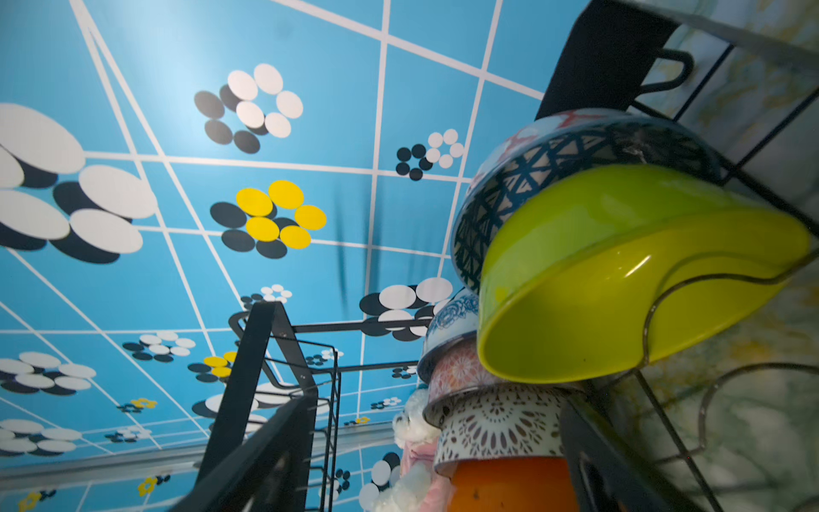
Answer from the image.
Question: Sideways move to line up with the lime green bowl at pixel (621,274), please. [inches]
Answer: 4.0 in to the right, roughly.

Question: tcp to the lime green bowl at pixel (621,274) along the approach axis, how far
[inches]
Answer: Around 2.6 in forward.

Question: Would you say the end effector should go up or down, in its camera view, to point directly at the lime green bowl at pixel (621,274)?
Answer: The answer is up.

